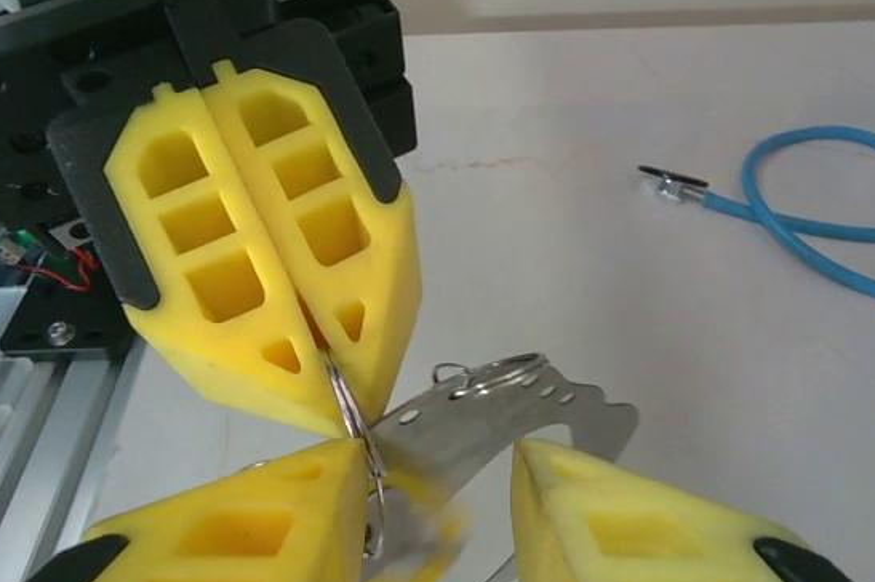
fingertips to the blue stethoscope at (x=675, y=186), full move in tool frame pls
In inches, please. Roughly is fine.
right by 6, then down by 3, then forward by 13

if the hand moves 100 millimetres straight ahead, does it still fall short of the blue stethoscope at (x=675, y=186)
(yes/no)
Yes.

